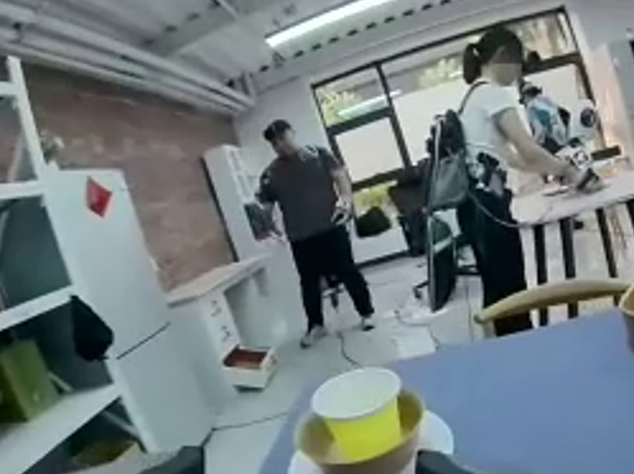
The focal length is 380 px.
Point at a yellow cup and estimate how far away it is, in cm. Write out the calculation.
Pixel: (357, 406)
Endpoints: (330, 430), (399, 395)
Apparent span = √((399 - 330)² + (430 - 395)²) = 77 px
Actual span ≈ 6.3 cm
Depth = focal length · actual span / apparent span = 380 · 6.3 / 77 = 31.1 cm
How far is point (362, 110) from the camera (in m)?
4.629
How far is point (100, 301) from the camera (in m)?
1.525
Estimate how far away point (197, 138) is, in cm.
401.7
